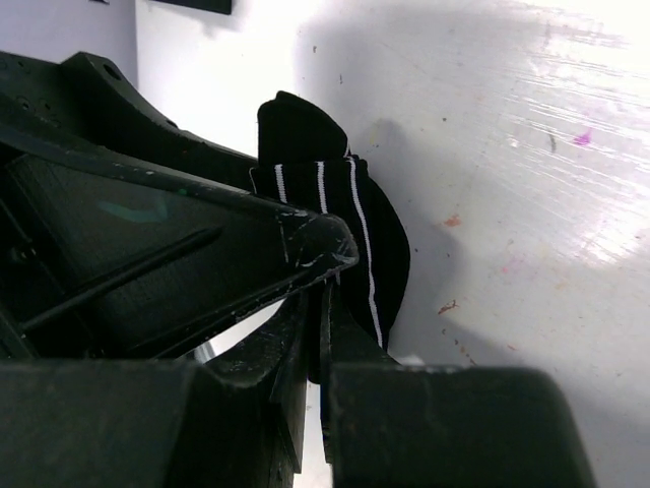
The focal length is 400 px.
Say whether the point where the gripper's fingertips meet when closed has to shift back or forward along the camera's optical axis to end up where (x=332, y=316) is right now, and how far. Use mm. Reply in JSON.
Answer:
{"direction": "back", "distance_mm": 44}

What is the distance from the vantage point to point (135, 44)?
586mm

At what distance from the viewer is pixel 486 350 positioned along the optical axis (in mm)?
115

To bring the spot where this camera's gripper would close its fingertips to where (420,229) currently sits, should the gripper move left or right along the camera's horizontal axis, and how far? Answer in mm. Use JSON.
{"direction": "right", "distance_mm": 34}

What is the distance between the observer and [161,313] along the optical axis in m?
0.105

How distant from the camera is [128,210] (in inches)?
3.92

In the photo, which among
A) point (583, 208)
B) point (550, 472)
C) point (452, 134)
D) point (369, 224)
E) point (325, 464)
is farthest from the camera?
point (369, 224)

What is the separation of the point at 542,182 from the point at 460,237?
2.9 cm

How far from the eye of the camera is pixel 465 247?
0.117m

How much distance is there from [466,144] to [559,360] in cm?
6.1

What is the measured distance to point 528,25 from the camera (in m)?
0.094

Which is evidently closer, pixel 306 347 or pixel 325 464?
pixel 325 464

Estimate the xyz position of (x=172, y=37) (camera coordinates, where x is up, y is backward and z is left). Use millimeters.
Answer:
(198, -382, 156)

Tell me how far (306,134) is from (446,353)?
85mm

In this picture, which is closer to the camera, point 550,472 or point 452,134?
point 550,472

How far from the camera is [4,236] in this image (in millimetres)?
97

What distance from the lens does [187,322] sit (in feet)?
0.349

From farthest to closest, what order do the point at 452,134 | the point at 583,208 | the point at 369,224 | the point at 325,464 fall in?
the point at 369,224 > the point at 452,134 > the point at 583,208 > the point at 325,464

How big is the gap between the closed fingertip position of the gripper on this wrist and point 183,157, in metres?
0.074

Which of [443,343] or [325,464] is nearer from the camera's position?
[325,464]

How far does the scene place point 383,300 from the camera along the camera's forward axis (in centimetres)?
14.5

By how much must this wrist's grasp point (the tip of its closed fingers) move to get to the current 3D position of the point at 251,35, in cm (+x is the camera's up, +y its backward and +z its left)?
(13.7, -7.7, 4.2)

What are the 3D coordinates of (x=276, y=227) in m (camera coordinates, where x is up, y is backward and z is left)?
(0.004, -0.102, 0.014)

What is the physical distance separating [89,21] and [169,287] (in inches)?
24.45

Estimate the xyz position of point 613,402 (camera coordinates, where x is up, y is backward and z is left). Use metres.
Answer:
(-0.035, -0.087, -0.062)

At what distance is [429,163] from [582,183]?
0.153ft

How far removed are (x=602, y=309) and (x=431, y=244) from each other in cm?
5.2
